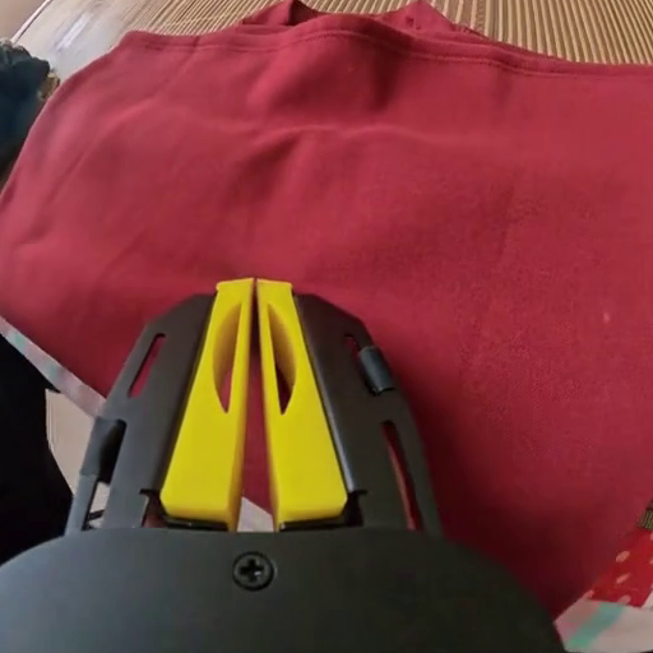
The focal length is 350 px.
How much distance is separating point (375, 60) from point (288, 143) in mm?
129

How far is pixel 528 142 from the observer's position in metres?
0.239

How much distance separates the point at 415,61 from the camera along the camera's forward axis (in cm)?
27.9

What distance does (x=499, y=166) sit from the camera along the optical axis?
0.769 ft

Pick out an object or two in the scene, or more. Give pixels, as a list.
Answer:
- red shirt (393, 194)

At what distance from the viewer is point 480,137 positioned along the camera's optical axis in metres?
0.250

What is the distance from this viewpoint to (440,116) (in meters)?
0.264

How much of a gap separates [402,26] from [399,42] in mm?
64

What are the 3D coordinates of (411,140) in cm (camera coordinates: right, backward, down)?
(7.1, -25.2, -14.0)

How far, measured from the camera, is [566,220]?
0.209 meters

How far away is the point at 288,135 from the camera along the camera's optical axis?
26.9 centimetres

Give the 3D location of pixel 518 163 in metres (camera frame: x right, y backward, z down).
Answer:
(0.148, -0.233, -0.115)

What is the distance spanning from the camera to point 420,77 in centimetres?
27.7
